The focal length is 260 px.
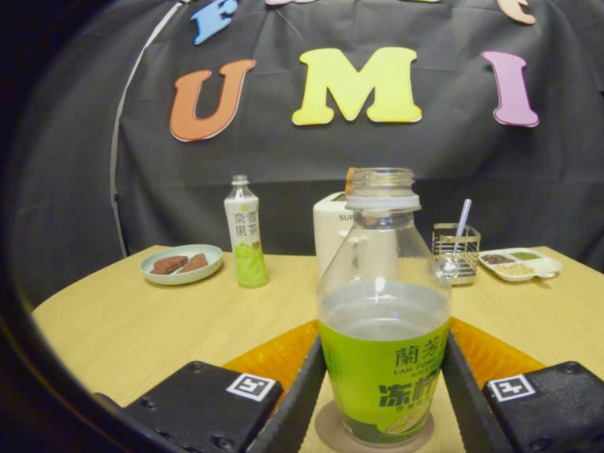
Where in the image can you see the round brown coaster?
(375, 451)

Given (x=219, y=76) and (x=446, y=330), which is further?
(x=219, y=76)

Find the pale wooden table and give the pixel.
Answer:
(135, 330)

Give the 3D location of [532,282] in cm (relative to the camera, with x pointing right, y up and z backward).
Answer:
(38.1, -12.3, -29.4)

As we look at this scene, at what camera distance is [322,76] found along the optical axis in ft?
1.910

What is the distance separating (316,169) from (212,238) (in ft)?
1.238

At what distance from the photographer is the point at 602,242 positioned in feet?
1.250

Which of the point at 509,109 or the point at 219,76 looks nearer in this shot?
the point at 509,109

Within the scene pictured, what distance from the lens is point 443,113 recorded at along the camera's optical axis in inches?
20.19

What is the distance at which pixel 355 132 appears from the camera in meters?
0.585

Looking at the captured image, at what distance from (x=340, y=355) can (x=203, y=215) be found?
701 millimetres

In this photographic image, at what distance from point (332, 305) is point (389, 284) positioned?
0.085 ft

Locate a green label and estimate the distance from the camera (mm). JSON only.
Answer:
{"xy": [382, 338], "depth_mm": 86}

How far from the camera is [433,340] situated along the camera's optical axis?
0.086 m

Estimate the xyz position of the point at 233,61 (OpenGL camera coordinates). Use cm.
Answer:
(-28.3, 58.1, -63.6)

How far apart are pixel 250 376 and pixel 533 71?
0.958 m

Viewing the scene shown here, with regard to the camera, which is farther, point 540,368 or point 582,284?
point 582,284

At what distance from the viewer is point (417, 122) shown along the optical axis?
0.538 meters

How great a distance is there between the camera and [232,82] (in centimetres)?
64.4

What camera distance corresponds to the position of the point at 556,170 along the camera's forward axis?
42.9 centimetres
